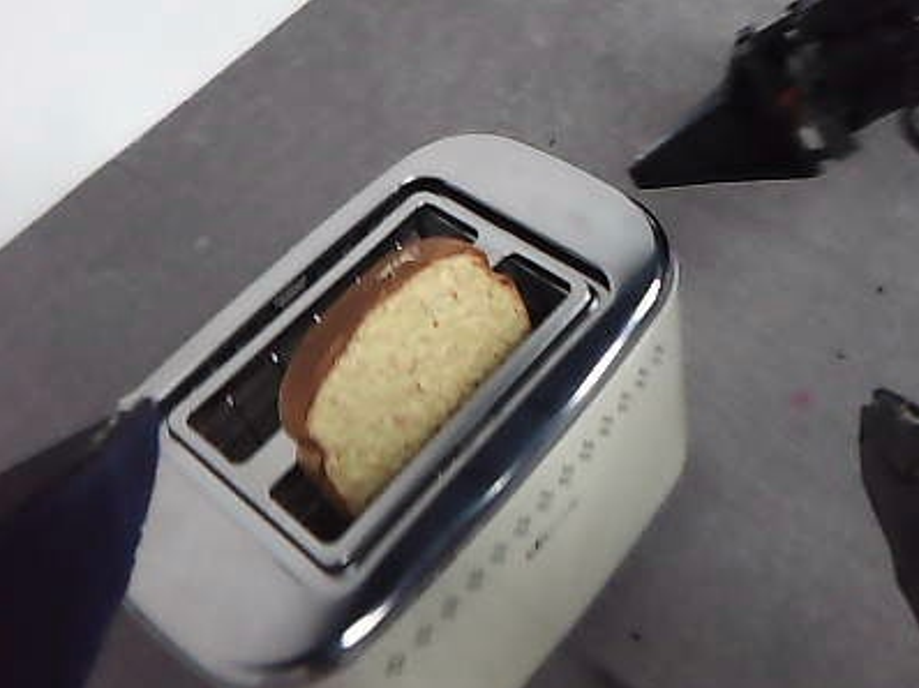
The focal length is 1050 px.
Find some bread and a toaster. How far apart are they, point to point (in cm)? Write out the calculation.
Bread: at (407, 368), depth ≈ 39.6 cm
Toaster: at (518, 520), depth ≈ 39.8 cm
Gap across the image ≈ 7.2 cm
Depth gap = 39.8 − 39.6 = 0.2 cm
Distance = √(gap across the image² + depth gap²) = √(7.2² + 0.2²) = 7.2 cm
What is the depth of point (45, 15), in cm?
71.3
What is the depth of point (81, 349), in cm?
68.7
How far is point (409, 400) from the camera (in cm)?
40.0
